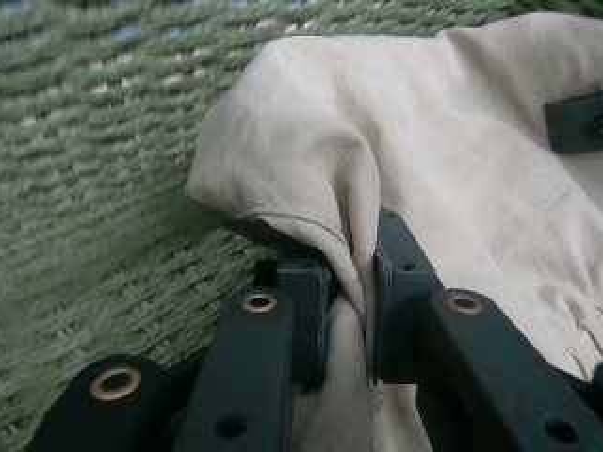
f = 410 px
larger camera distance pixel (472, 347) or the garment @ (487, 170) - the garment @ (487, 170)
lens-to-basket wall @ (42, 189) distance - 0.156 m
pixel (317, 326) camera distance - 0.079 m
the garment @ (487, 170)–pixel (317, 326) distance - 0.124 m
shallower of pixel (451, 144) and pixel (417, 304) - pixel (417, 304)
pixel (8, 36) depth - 0.113 m
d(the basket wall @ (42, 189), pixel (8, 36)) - 0.061 m
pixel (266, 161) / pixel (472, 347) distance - 0.054 m
